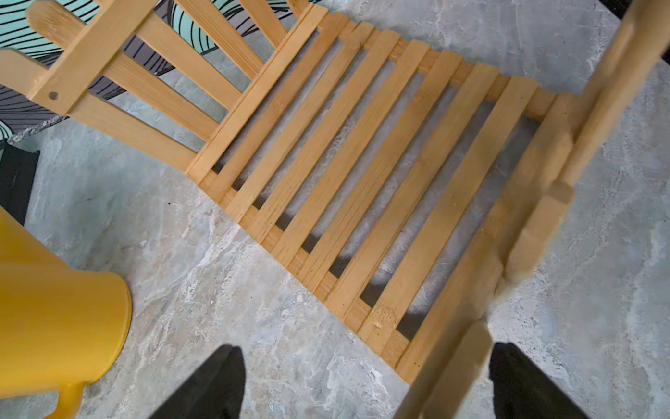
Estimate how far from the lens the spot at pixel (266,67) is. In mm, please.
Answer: About 320 mm.
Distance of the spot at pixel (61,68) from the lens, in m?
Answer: About 0.217 m.
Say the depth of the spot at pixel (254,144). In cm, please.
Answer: About 30.5 cm.
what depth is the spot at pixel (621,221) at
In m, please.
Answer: About 0.193 m.
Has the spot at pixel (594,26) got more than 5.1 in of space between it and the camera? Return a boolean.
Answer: True
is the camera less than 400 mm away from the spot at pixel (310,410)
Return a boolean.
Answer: True
